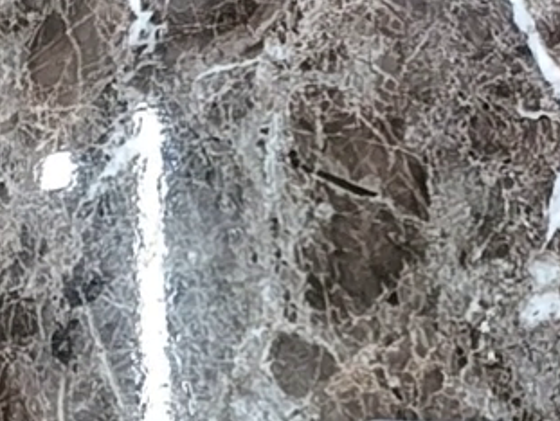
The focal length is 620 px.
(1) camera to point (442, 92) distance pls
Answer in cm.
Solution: Point (442, 92) is at a depth of 16.7cm.
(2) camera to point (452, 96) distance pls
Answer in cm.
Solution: Point (452, 96) is at a depth of 16.7cm.
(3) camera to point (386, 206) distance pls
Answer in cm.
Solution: Point (386, 206) is at a depth of 16.1cm.
